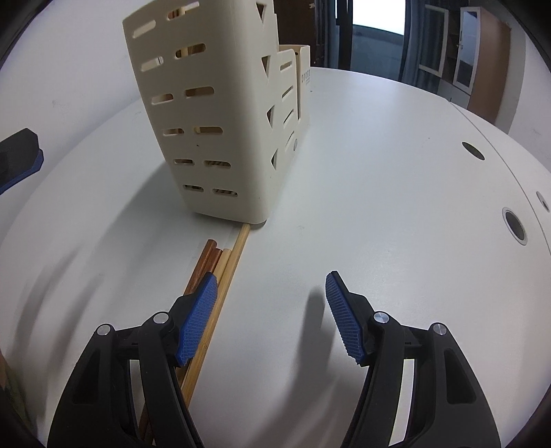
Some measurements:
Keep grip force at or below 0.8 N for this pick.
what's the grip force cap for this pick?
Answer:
0.8 N
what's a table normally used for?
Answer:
It gives a flat surface to put things on or work at.
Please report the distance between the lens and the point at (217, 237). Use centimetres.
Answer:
15 cm
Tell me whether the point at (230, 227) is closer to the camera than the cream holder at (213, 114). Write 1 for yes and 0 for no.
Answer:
0
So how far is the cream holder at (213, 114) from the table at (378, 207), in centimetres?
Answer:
14 cm
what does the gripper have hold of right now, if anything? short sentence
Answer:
The blue-tipped fingers are open and not gripping anything.
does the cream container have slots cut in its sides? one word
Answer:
Yes
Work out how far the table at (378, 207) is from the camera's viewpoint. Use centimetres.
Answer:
16 cm
